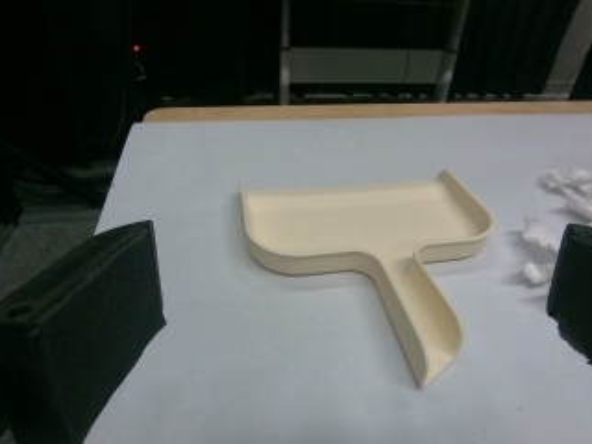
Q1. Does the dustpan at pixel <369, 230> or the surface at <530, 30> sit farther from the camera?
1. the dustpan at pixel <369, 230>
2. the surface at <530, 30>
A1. 2

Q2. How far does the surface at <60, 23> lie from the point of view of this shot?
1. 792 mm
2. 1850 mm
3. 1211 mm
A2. 3

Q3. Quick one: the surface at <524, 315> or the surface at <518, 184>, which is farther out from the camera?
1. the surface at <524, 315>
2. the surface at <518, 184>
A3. 2

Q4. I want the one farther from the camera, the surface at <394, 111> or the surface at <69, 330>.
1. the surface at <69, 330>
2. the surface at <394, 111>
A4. 2

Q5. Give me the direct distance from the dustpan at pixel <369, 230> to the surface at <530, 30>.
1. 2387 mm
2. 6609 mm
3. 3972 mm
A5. 1

